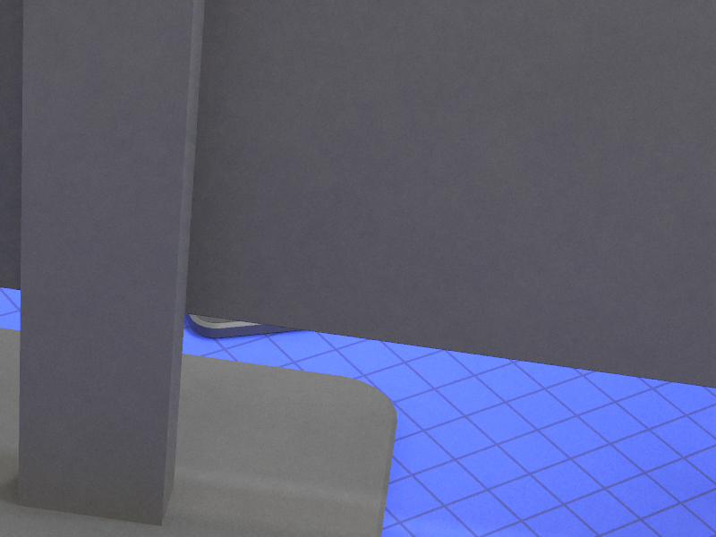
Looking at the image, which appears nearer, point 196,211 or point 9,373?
point 196,211

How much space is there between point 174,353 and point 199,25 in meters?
0.125

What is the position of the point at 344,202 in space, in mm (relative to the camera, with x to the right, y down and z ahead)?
(-5, -23, 683)

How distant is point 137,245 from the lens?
26.37 inches

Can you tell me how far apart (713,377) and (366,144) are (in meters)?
0.155

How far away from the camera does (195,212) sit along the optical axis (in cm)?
69.2

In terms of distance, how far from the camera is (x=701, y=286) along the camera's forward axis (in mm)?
687

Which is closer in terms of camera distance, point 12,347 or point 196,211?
point 196,211

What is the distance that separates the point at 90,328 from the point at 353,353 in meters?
0.195

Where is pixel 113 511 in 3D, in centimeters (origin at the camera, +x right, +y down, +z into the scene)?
(-9.2, 9.2, 73.3)

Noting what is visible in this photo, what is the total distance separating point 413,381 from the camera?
848 mm

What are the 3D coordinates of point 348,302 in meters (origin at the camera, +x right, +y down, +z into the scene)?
(-0.003, 0.012, 0.705)

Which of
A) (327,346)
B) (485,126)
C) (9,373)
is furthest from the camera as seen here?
(327,346)

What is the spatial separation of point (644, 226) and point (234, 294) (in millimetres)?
150

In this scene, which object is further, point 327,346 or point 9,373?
point 327,346

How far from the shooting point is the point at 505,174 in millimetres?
671

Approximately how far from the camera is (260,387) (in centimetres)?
81.6

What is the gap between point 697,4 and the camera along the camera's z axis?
0.631 meters

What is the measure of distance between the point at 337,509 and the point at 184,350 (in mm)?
132

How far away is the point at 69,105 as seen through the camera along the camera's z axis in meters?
0.644

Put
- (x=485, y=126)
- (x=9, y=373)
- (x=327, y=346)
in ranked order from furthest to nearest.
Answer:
(x=327, y=346), (x=9, y=373), (x=485, y=126)

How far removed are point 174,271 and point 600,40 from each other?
0.543ft

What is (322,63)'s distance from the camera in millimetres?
656
